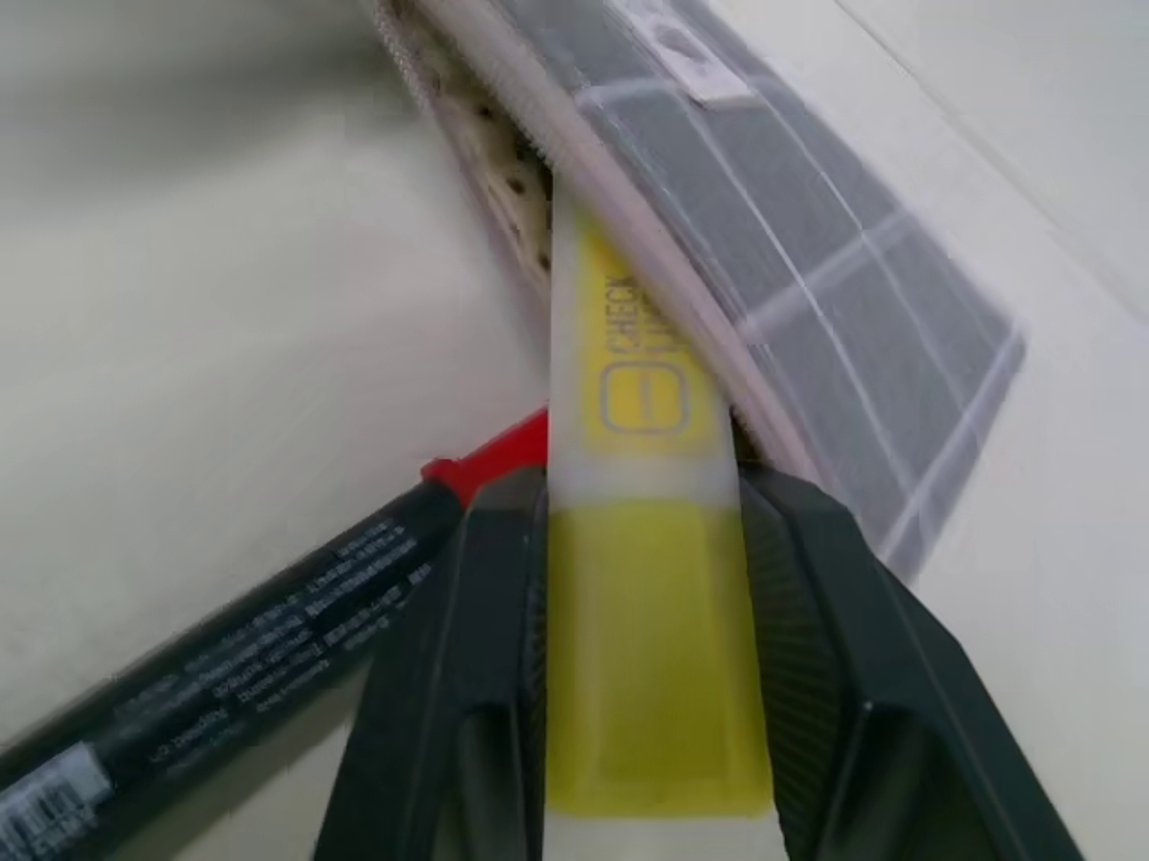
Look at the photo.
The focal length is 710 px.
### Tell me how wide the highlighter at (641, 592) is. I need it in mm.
~23 millimeters

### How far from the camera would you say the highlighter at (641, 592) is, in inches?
~3.2 inches

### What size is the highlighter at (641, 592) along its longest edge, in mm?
~63 millimeters

